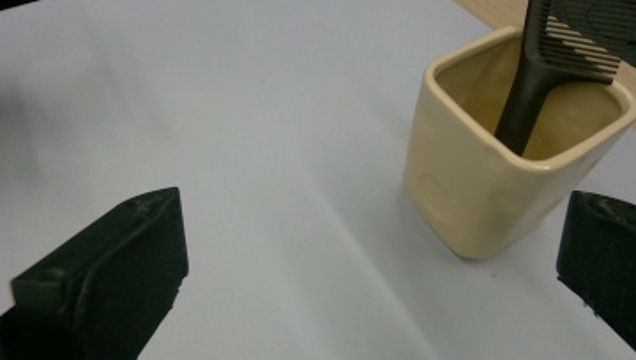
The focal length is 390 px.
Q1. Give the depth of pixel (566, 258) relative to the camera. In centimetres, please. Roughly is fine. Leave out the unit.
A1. 8

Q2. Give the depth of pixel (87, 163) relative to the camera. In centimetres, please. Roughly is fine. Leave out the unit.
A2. 31

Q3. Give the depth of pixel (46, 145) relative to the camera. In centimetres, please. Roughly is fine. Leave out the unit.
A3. 33

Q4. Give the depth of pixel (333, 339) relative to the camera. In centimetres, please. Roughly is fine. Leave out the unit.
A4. 23

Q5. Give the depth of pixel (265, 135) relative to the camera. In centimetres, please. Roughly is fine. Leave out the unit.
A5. 32

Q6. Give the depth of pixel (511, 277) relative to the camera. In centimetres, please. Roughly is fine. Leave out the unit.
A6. 24

